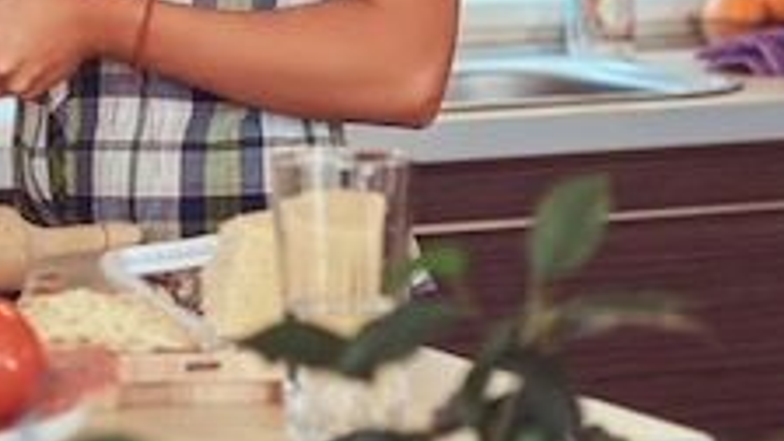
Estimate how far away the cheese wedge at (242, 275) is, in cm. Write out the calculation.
Edge pixels: (235, 218), (245, 337)
Actual span ~ 6.4 cm
Apparent span = sqrt((245 - 235)**2 + (337 - 218)**2) = 119 px
Focal length ~ 3030 px
Distance from the camera = focal length * actual span / apparent span = 3030 * 6.4 / 119 = 163.0 cm
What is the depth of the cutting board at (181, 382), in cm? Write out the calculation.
Edge pixels: (115, 381), (279, 375)
Actual span ~ 8.2 cm
Apparent span = sqrt((279 - 115)**2 + (381 - 375)**2) = 164 px
Distance from the camera = focal length * actual span / apparent span = 3030 * 8.2 / 164 = 151.5 cm
